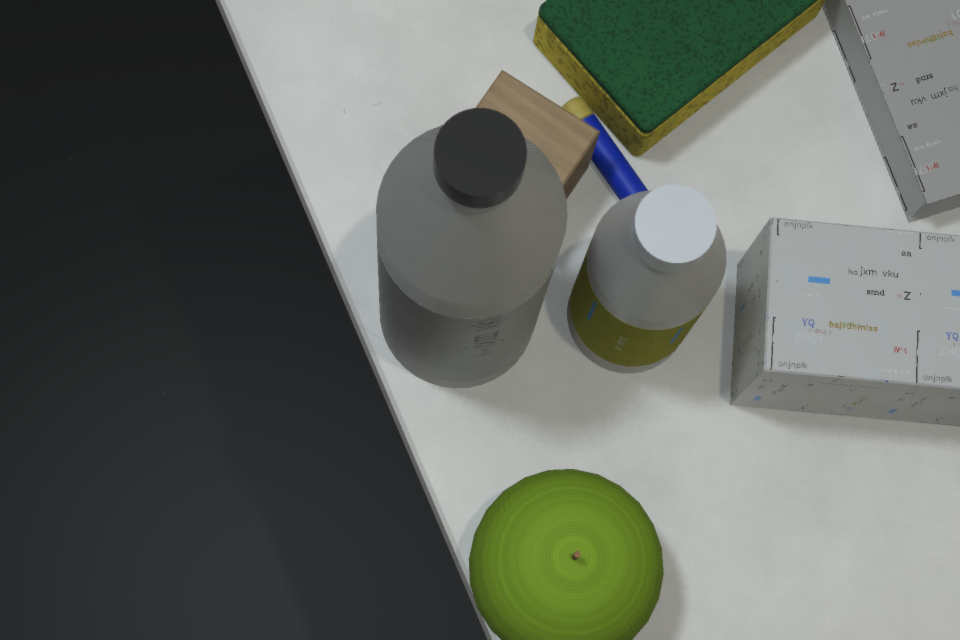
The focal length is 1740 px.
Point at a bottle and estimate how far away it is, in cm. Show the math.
Location: (466, 248)
Edges: (377, 248), (560, 248)
Span in pixels = 560 − 377 = 183 px
True span ≈ 6.5 cm
Distance from the camera = focal length × true span ÷ span in pixels = 1740 × 6.5 ÷ 183 = 61.8 cm
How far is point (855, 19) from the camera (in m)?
0.776
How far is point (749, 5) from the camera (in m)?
0.766
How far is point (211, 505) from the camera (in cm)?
159.0
